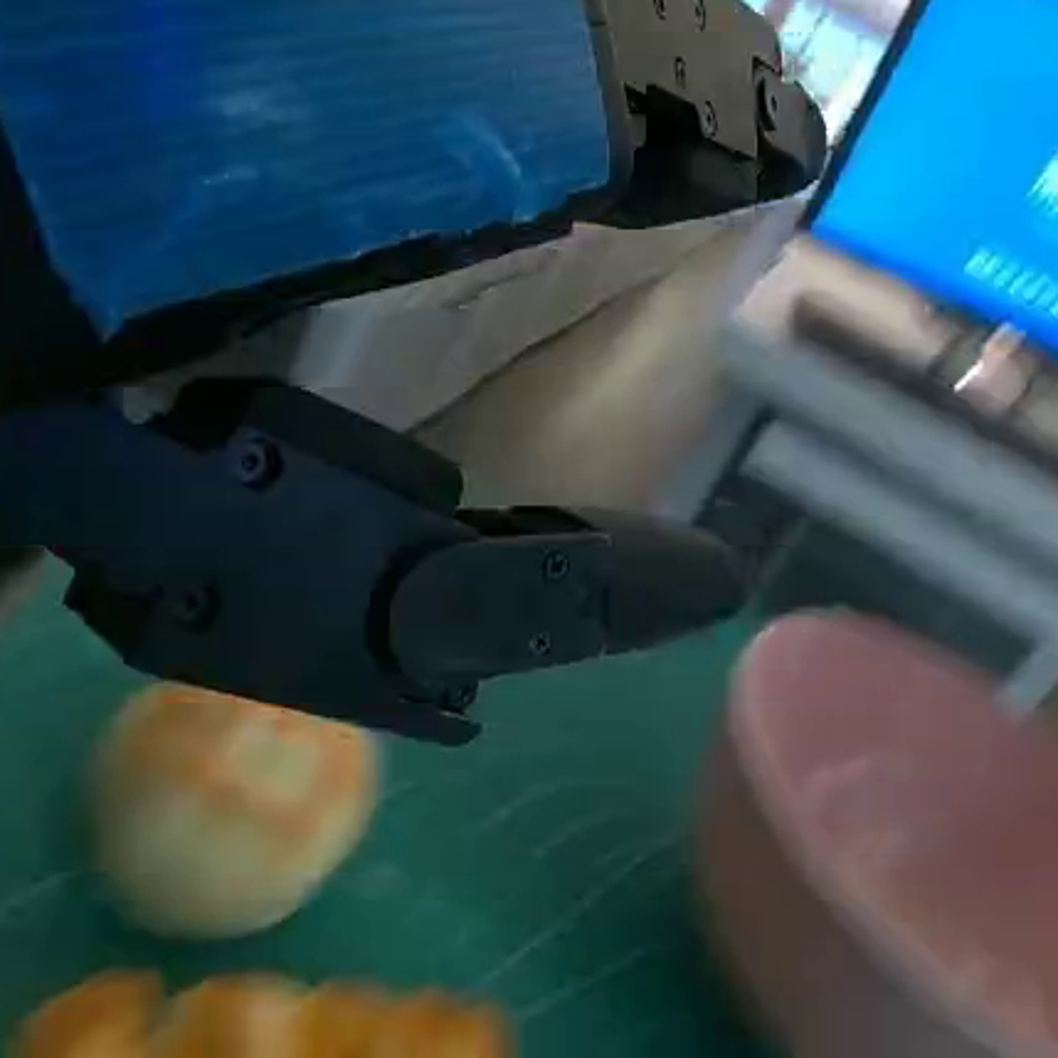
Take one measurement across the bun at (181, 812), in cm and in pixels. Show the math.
Actual size ≈ 7.0 cm
Edge pixels: (86, 790), (350, 852)
Size in the image = √((350 - 86)² + (852 - 790)²) = 271 px
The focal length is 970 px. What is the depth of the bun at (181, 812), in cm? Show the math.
Depth = focal length × actual size / size in the image = 970 × 7.0 / 271 = 25.1 cm
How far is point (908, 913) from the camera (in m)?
0.38
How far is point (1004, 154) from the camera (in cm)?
103.1
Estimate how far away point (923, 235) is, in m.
1.07
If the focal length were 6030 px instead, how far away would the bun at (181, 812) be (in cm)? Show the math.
Depth = focal length × actual size / size in the image = 6030 × 7.0 / 271 = 155.8 cm
